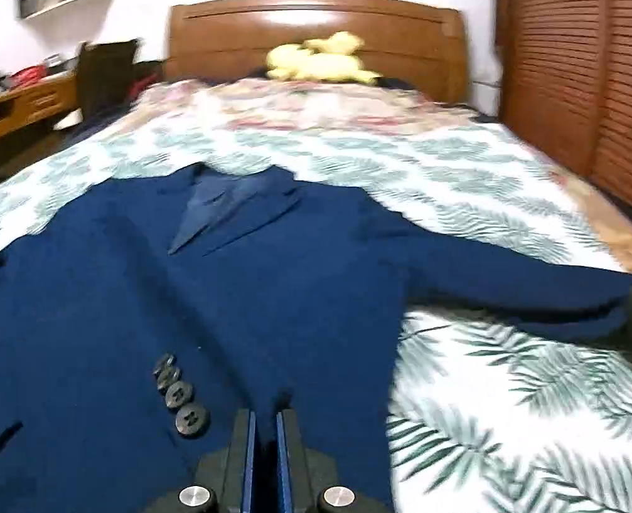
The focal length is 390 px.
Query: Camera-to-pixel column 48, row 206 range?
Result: ~0.552 m.
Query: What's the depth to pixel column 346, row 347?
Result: ~0.266 m.
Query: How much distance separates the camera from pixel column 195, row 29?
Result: ~1.655 m.
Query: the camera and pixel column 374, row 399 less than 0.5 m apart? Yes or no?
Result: Yes.
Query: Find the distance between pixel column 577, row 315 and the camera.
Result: ~0.323 m.
